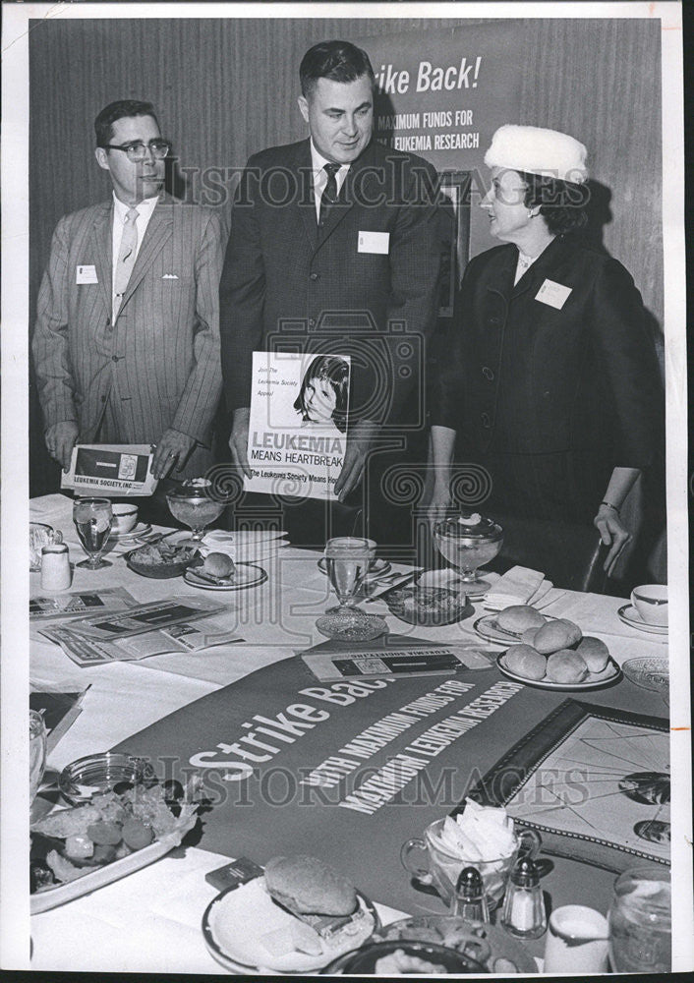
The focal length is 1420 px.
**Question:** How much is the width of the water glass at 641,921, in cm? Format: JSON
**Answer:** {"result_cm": 7.1}

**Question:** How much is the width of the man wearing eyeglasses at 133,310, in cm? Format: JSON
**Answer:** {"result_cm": 40.4}

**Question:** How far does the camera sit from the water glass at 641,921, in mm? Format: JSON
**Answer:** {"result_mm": 1595}

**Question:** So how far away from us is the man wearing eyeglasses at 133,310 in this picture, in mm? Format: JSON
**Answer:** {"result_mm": 3190}

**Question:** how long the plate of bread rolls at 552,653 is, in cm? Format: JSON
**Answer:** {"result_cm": 19.6}

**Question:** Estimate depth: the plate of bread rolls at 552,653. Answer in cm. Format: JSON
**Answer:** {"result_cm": 217.4}

